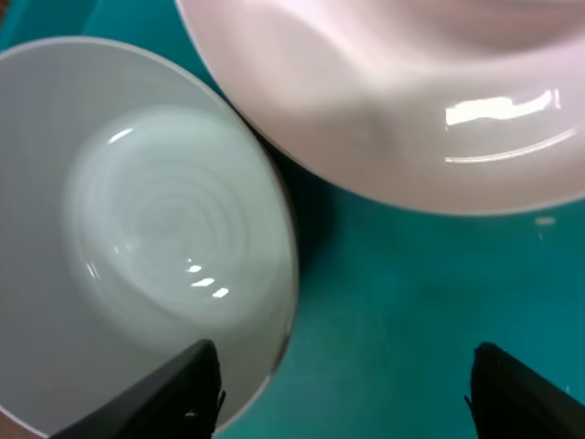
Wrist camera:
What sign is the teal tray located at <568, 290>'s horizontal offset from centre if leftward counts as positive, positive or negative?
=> Negative.
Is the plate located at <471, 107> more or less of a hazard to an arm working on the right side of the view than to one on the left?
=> More.
